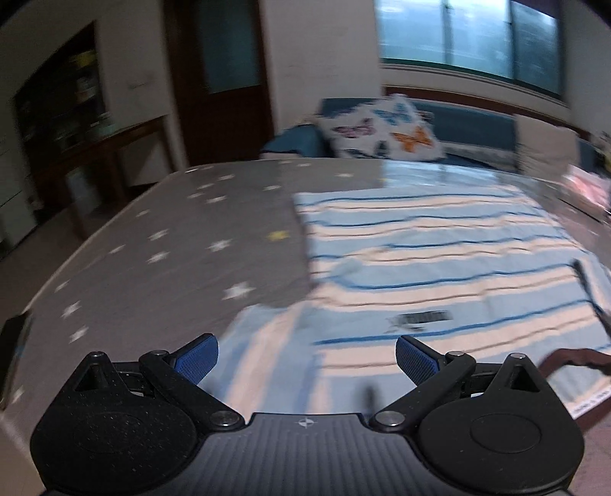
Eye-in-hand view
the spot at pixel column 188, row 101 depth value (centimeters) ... 200
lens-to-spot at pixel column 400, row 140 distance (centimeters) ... 141
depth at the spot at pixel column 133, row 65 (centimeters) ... 170
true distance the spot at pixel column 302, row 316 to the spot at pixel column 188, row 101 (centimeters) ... 252
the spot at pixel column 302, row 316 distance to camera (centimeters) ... 24
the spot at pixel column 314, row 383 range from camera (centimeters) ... 19
